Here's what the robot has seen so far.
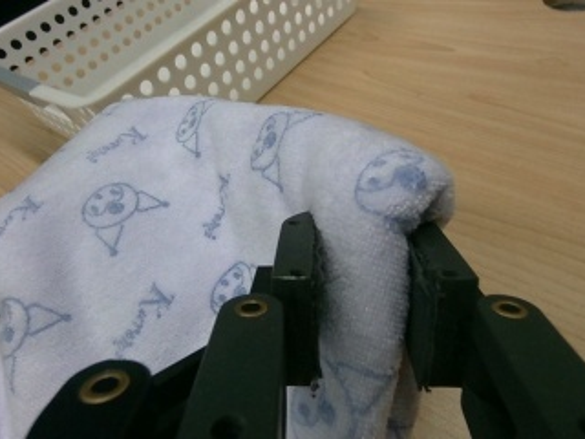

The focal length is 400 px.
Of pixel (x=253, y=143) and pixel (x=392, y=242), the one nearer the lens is pixel (x=392, y=242).
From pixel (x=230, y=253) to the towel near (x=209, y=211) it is 2.2 cm.
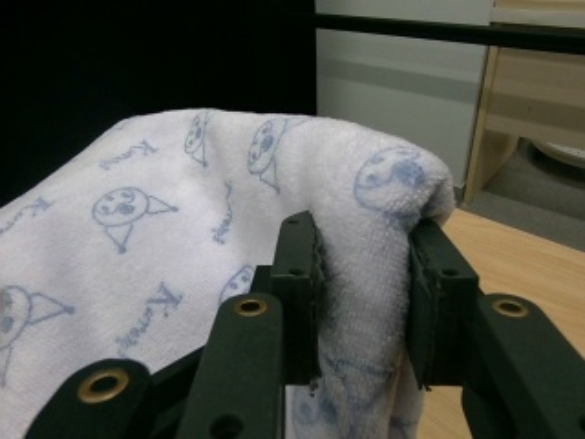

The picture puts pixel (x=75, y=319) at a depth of 12.9 cm.
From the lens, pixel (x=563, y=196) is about 146.7 cm away.
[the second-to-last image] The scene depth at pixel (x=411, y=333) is 8.4 cm.
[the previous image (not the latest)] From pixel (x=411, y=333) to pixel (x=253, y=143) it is 8.4 cm.
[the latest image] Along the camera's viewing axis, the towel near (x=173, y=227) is 14.8 cm out.
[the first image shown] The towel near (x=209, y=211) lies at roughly 14.0 cm from the camera.
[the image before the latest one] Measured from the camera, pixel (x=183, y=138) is 16.9 cm away.
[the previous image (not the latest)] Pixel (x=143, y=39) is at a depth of 43.6 cm.
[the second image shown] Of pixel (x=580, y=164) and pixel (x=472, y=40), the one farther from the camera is pixel (x=580, y=164).
